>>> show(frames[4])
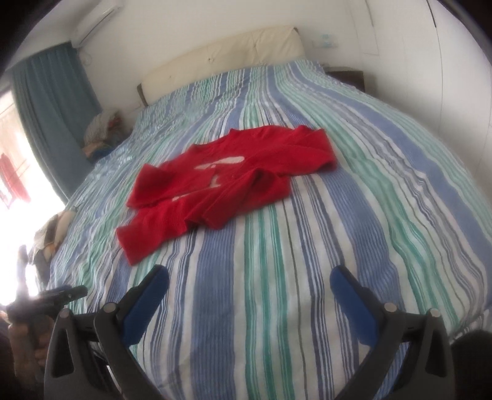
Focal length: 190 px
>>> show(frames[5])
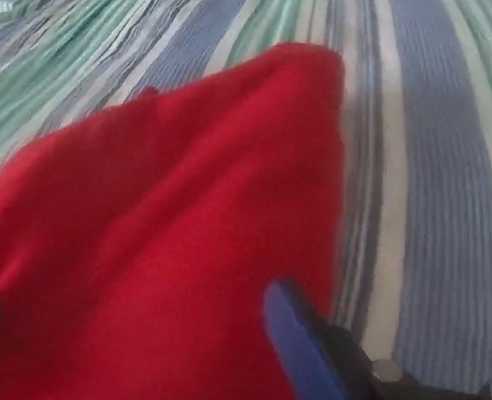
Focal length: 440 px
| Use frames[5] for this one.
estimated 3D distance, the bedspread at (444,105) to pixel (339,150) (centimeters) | 9.9 |
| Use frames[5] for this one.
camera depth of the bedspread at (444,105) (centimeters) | 26.3 |
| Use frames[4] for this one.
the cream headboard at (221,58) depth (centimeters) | 124.9 |
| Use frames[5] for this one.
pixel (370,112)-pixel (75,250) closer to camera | pixel (75,250) |
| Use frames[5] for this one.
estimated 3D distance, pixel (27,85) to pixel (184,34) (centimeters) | 15.8 |
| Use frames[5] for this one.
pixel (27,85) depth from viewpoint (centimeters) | 37.3 |
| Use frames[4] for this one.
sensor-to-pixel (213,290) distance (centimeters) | 21.5 |
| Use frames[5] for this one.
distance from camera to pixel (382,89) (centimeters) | 28.4 |
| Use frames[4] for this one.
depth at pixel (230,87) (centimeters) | 120.5 |
